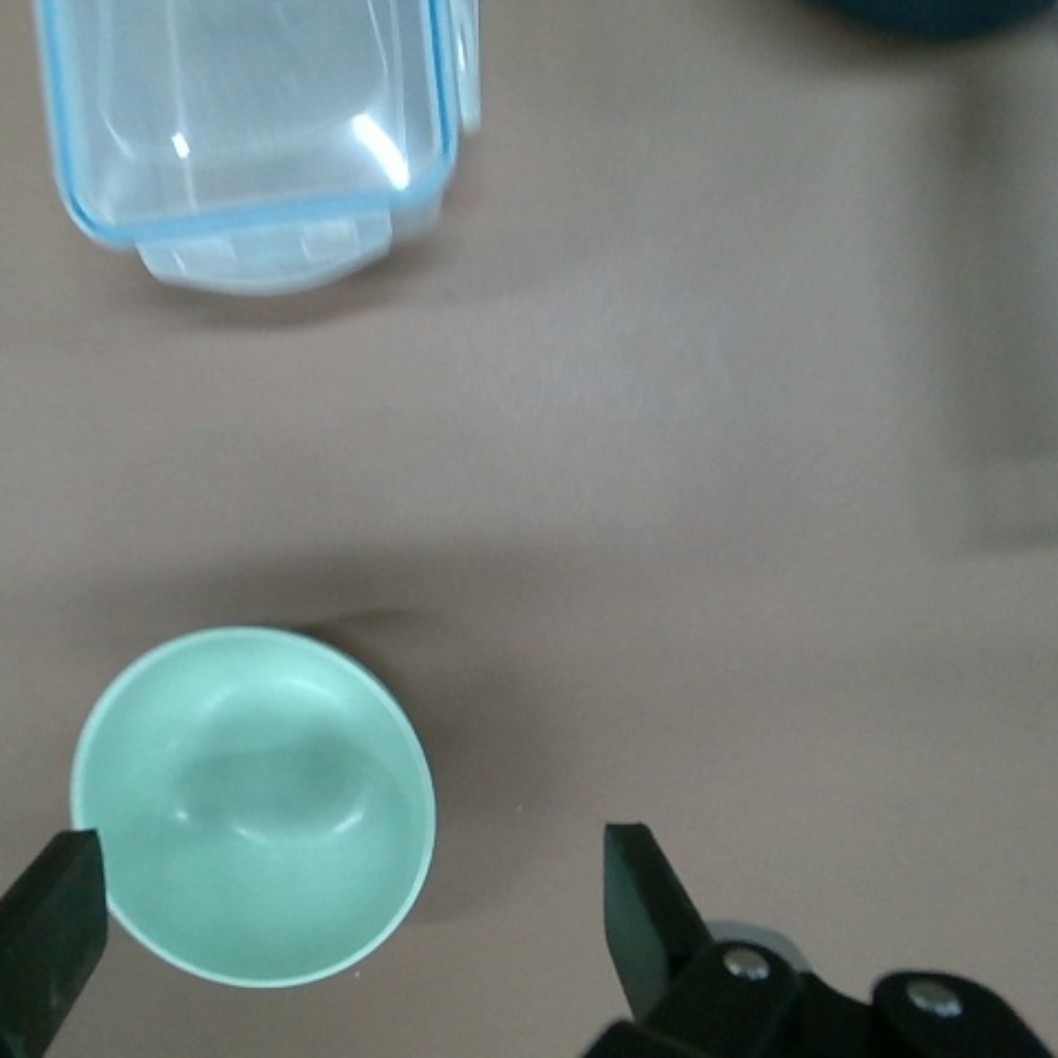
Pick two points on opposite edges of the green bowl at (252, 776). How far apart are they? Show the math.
Real size ≈ 13.4 cm
Edge pixels: (188, 636), (323, 974)
Size in the image = √((323 - 188)² + (974 - 636)²) = 364 px
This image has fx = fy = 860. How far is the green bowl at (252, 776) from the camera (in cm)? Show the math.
Depth = focal length · real size / size in the image = 860 · 13.4 / 364 = 31.7 cm
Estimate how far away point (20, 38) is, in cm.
34.1
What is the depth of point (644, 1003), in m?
0.119
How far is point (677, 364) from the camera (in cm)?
32.8
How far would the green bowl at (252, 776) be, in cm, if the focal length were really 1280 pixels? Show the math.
Depth = focal length · real size / size in the image = 1280 · 13.4 / 364 = 47.1 cm
